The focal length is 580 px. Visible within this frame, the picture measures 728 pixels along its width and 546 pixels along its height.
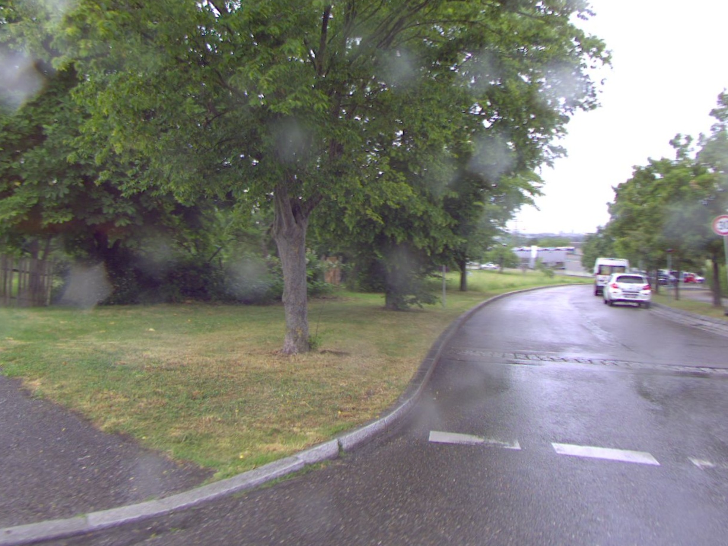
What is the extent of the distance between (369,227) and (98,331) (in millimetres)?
5961

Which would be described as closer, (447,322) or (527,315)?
(447,322)

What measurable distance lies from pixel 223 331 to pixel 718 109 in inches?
796

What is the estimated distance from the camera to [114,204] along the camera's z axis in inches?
507

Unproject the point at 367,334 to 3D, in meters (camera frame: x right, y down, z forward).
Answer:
(0.04, 0.98, 9.83)

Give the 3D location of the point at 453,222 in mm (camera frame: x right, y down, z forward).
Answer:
(2144, -1192, 14464)

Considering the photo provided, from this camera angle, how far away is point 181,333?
8500mm

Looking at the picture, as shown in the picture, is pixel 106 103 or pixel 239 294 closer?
pixel 106 103

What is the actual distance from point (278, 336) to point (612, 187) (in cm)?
3330

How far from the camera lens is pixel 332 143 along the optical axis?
8229 mm

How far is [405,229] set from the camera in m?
12.5

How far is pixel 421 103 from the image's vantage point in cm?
631

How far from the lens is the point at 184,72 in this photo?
15.4 feet

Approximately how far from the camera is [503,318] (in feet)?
48.8

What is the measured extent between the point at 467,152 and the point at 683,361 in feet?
25.3

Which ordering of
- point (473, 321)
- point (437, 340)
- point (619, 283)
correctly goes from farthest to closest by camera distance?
1. point (619, 283)
2. point (473, 321)
3. point (437, 340)

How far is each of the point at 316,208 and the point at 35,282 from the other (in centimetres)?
790

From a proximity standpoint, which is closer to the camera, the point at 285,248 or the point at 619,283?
the point at 285,248

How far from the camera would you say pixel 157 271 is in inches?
633

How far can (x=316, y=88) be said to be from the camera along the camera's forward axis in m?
4.82

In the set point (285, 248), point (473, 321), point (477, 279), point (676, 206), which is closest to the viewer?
point (285, 248)

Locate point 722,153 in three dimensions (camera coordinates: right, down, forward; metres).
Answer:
(12.04, -3.89, 20.75)

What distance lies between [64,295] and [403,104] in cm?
1080
